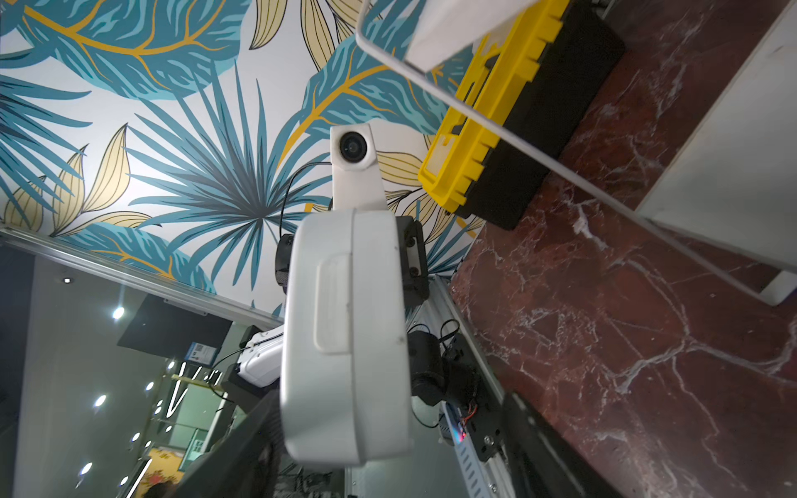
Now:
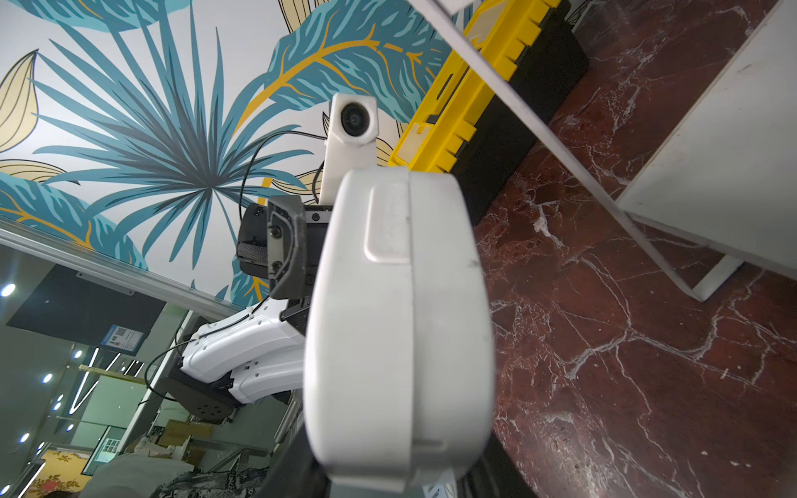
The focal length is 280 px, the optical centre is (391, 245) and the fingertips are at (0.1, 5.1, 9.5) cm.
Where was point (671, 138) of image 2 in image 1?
[695, 136]
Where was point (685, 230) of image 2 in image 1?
[712, 237]
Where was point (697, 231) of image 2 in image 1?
[724, 238]
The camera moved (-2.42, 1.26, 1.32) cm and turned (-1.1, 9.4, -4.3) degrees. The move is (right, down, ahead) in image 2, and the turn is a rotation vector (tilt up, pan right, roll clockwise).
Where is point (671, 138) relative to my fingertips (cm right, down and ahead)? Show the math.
Match in image 1: (695, 136)
Lens distortion: small
With the camera's turn undone = (695, 136) rotated by (1.1, -9.4, 4.3) degrees = (617, 164)
Disparity in x = 617 - 671 = -54 px
Pixels from centre = 617 - 391 = 226 px
Depth = (focal length · move right - pixels from centre · move ahead) / disparity = (280 · (-2.42) - 226 · 1.32) / (-54) = (-677.6 - 298.32) / (-54) = -975.92 / (-54) = 18.1 cm
Right of the camera ≈ 18.2 cm
Down from the camera ≈ -6.4 cm
Offset = (right, down, depth) - fingertips = (18.2, -6.4, 18.1) - (0.1, 5.1, 9.5) = (18.1, -11.5, 8.6) cm
Is that point where the fingertips would close? no
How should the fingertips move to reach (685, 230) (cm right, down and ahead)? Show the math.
Match in image 1: (712, 237)
Lens distortion: small
With the camera's turn undone = (712, 237) rotated by (1.1, -9.4, 4.3) degrees = (622, 252)
Disparity in x = 622 - 685 = -63 px
Pixels from centre = 622 - 391 = 231 px
Depth = (focal length · move right - pixels from centre · move ahead) / disparity = (280 · (-2.42) - 231 · 1.32) / (-63) = (-677.6 - 304.92) / (-63) = -982.52 / (-63) = 15.6 cm
Right of the camera = (x - centre x) · depth / focal length = (685 - 391) · 15.6 / 280 = 16.4 cm
Down from the camera = (y - centre y) · depth / focal length = (230 - 245) · 15.6 / 280 = -0.8 cm
Offset = (right, down, depth) - fingertips = (16.4, -0.8, 15.6) - (0.1, 5.1, 9.5) = (16.3, -5.9, 6.1) cm
Is that point where the fingertips would close? no
